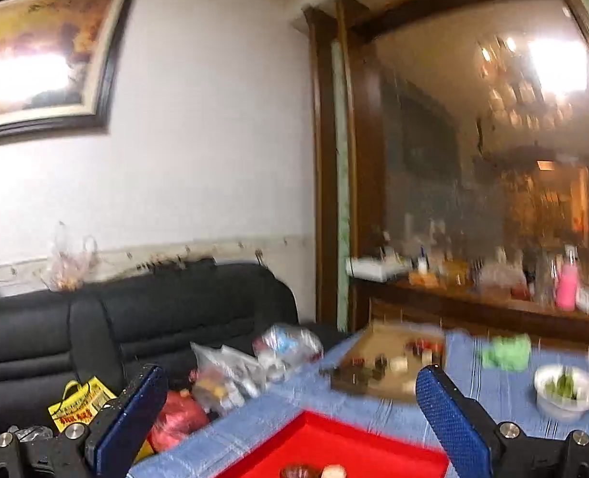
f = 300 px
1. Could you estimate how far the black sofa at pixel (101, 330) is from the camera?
88.5 centimetres
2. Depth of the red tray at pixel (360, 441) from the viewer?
33.7 centimetres
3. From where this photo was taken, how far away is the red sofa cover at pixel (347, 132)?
I don't see the red sofa cover anywhere in the frame.
